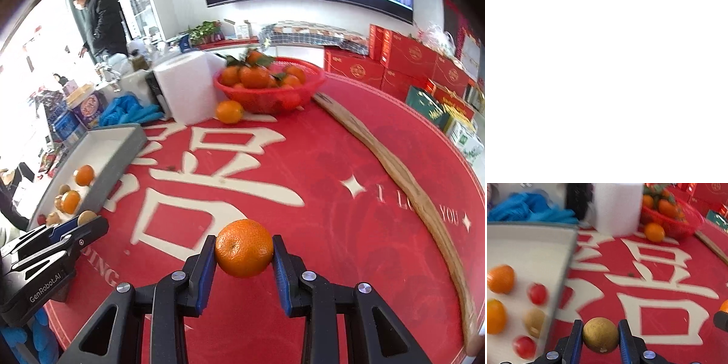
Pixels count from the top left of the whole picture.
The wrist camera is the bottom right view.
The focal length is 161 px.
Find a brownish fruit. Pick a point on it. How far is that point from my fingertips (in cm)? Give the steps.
Where the fingertips would meet: at (599, 326), depth ≈ 13.1 cm
Brownish fruit: at (600, 335), depth ≈ 9.9 cm
Forward = object depth − fingertip depth = 9.9 − 13.1 = -3.2 cm
Right of the fingertips ≈ 0.1 cm
Down from the fingertips ≈ -0.2 cm
Distance = √(forward² + right² + down²) = √((-3.2)² + 0.1² + (-0.2)²) = 3.2 cm
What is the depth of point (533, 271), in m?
0.20
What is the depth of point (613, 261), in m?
0.23
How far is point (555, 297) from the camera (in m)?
0.15
